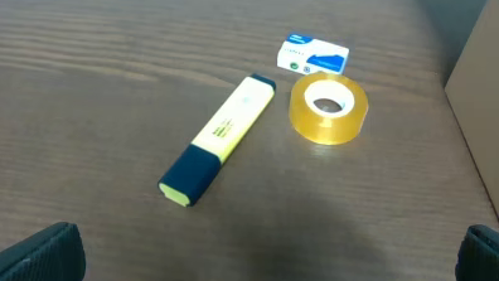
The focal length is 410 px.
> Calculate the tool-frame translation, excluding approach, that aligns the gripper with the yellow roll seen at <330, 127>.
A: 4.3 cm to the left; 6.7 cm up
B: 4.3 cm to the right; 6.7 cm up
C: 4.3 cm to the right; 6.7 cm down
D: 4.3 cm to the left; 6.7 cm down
C: 4.3 cm to the right; 6.7 cm down
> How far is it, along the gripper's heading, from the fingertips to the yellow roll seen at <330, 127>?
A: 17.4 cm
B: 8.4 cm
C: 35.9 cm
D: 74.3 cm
A: 17.4 cm
